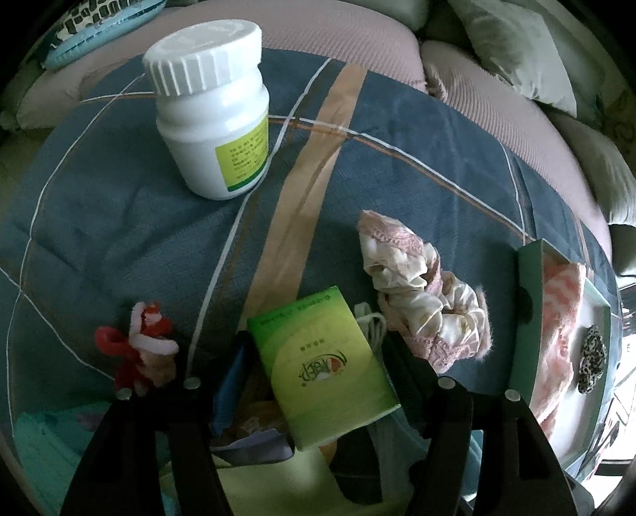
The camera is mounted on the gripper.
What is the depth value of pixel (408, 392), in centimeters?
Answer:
7.5 cm.
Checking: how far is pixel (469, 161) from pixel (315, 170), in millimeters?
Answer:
149 mm.
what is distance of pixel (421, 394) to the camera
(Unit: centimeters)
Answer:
6.7 cm.
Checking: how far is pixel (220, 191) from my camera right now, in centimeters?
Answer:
12.3 cm.
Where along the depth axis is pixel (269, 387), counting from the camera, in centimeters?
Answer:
10.9 cm.
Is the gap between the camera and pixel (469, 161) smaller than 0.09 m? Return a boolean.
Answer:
False
